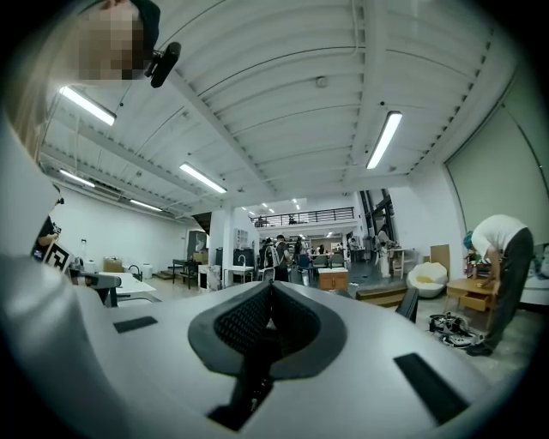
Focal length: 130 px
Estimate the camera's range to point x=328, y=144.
Close to 1.94 m.
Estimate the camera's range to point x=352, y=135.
Close to 1.68 m.
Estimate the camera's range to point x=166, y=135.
Close to 1.51 m.
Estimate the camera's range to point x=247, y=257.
Close to 3.71 m.
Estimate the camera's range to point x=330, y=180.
Close to 3.10 m.
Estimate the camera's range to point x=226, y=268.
Close to 3.40 m.
